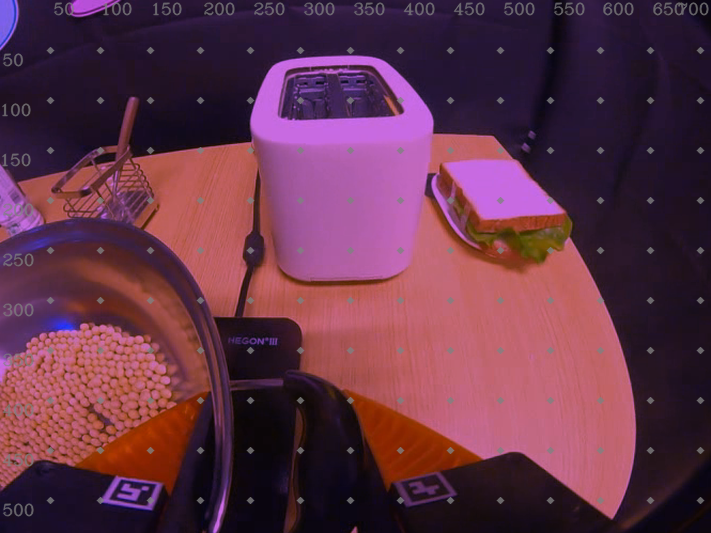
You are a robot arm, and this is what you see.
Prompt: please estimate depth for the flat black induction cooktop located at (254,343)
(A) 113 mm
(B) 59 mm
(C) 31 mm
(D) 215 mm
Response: (D)

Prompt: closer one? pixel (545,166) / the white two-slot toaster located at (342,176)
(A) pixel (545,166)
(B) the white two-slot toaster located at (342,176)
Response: (B)

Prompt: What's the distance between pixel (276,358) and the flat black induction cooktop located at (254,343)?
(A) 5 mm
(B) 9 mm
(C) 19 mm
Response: (C)

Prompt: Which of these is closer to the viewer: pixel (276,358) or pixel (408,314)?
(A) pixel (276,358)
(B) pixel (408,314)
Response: (A)

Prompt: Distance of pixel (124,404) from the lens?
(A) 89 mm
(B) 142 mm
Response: (B)

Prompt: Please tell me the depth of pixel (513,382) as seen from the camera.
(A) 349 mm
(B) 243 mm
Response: (B)

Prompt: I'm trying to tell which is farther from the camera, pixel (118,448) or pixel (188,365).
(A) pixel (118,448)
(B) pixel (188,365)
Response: (B)

